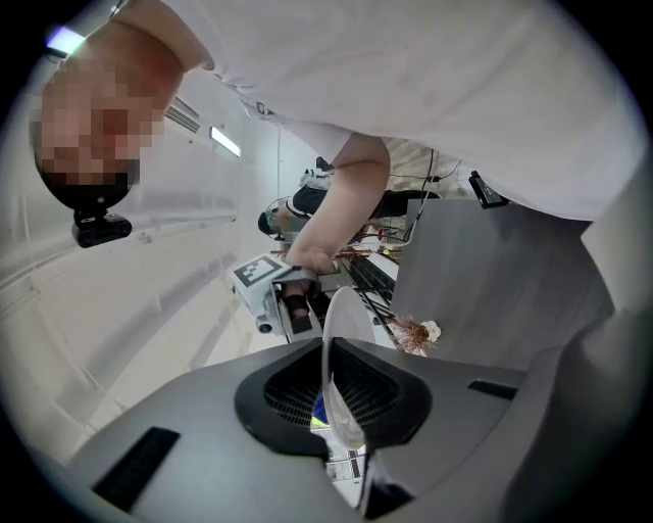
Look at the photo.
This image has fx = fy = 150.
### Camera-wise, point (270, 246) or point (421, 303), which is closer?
Point (421, 303) is closest.

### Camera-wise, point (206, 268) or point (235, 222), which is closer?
Point (206, 268) is closest.

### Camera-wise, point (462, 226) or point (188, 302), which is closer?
Point (462, 226) is closest.

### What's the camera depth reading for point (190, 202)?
Depth: 2.31 meters.

